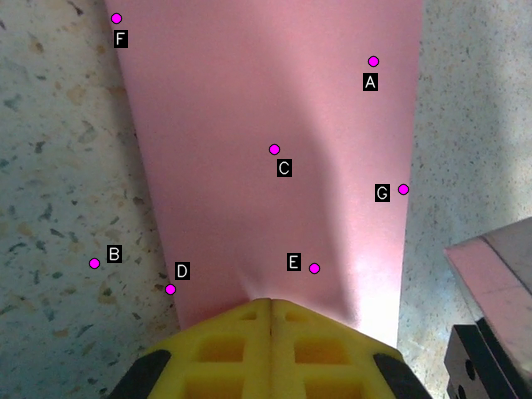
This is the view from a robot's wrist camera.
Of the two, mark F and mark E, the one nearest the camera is mark F.
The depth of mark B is 3.0 inches.
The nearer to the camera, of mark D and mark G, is mark D.
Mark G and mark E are 2.1 inches apart.
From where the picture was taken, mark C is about 3.9 inches away.
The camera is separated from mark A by 4.6 inches.
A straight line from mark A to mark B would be 4.3 inches long.
